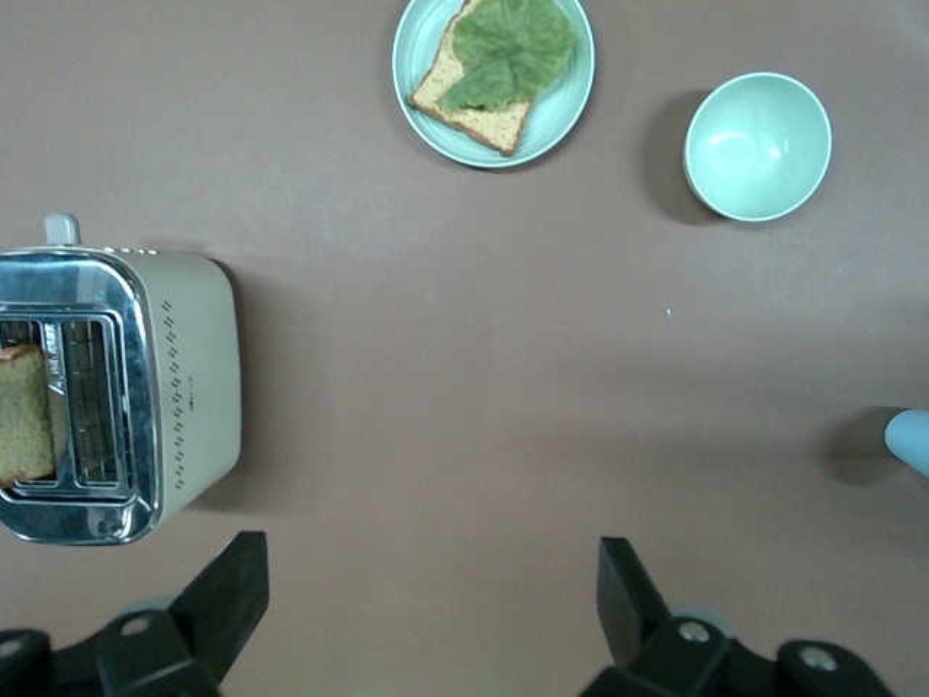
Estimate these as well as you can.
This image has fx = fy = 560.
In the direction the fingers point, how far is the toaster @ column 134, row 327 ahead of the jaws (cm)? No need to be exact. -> About 29cm.
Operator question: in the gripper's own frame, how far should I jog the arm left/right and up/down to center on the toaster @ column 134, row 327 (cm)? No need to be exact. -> 26cm left / 6cm up.
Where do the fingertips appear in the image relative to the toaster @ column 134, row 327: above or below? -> Below.
